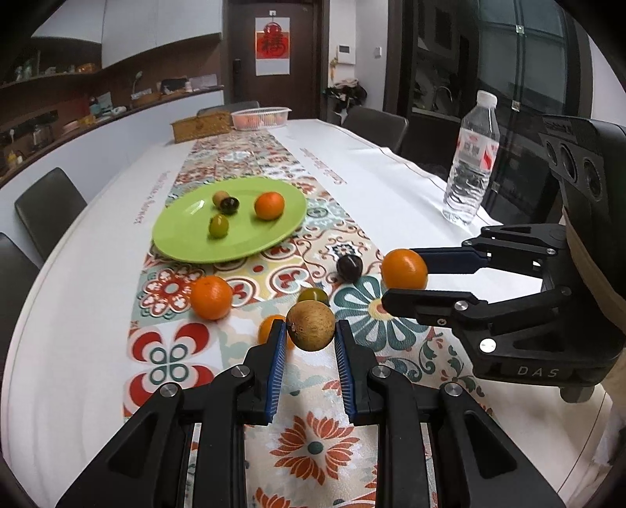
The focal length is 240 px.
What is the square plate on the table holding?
The plate is round; it holds small fruits.
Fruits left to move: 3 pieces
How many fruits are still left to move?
3 pieces
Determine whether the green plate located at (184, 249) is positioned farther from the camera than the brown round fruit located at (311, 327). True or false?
True.
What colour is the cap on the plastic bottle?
The cap on the bottle is white.
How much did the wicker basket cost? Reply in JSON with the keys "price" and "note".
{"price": null, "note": "The photo doesn't show what the basket cost."}
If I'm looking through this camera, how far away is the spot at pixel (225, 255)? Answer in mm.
239
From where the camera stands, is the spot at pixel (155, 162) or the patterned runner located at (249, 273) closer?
patterned runner located at (249, 273)
